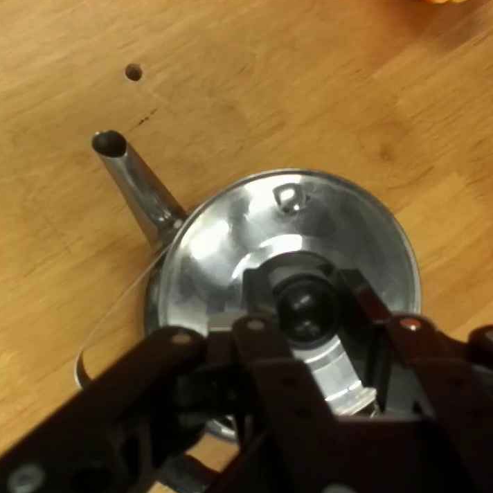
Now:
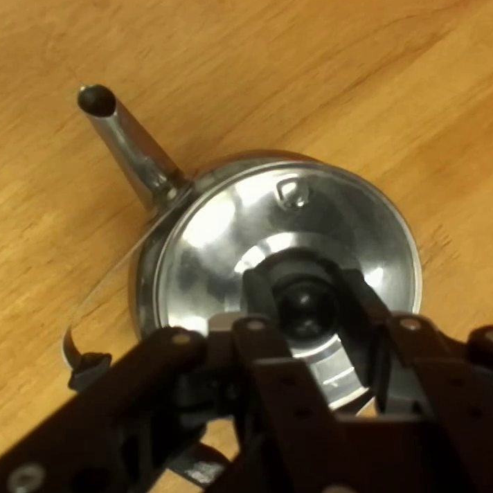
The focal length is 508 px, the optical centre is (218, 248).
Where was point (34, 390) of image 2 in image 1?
out of view
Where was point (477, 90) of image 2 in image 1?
[427, 261]
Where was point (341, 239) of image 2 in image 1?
moved
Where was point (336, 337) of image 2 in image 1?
moved
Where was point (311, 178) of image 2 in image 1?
moved
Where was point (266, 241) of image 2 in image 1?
moved
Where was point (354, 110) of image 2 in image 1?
hidden
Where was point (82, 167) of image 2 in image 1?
[45, 309]
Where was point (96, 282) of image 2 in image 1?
hidden
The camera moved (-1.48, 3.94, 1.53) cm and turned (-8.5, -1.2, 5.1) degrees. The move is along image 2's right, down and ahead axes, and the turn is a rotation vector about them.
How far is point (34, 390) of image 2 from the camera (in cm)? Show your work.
In image 1: out of view, so can't triangulate
Estimated depth ≈ 24.7 cm
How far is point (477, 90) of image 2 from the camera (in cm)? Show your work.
In image 1: (427, 261)
Lens distortion: small
With the camera's turn undone = (427, 261) rotated by (8.5, 1.2, -5.1) degrees = (439, 166)
Shift in y = 166 − 90 = 76 px
Pixels from centre = 166 − 248 = -82 px
Depth = (focal length × move down − pixels from centre × move ahead) / shift = (508 × 3.94 − (-82) × 1.53) / 76 = (2001.52 − (-125.46)) / 76 = 2126.98 / 76 = 28.0 cm
